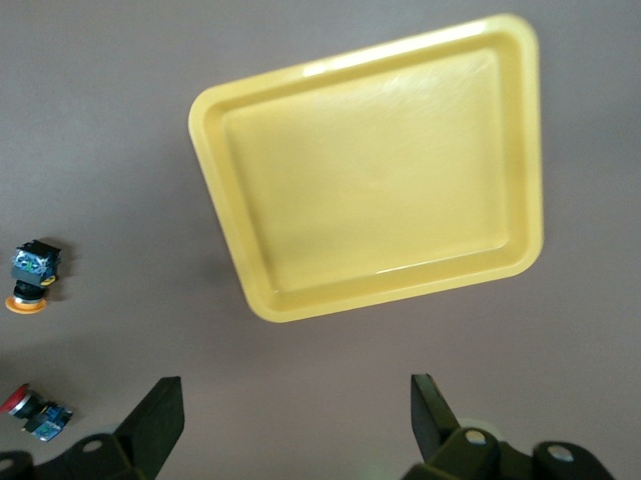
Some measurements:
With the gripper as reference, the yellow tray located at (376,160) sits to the right.
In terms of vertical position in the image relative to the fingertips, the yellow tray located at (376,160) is further up.
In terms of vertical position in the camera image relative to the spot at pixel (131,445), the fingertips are further up.
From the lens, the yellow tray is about 411 mm away.
